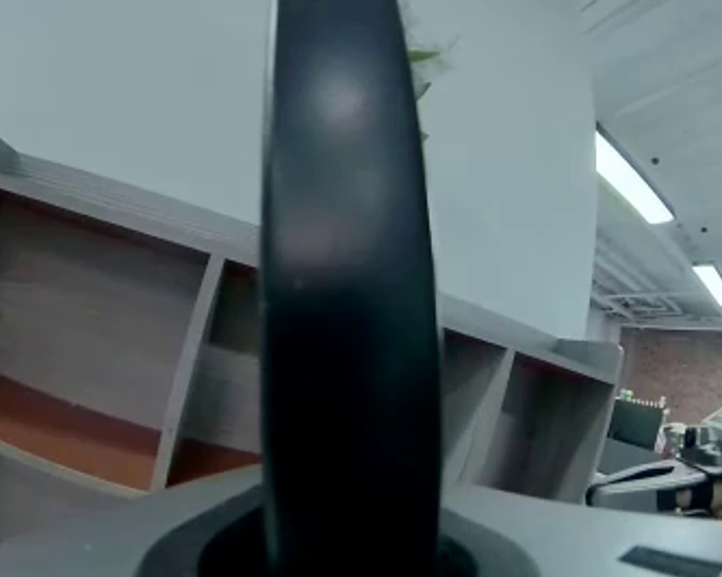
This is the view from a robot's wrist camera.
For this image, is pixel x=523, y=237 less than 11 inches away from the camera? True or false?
False.
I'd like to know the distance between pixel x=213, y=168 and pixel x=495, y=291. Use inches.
17.5 inches.
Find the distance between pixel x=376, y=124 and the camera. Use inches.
2.5 inches.
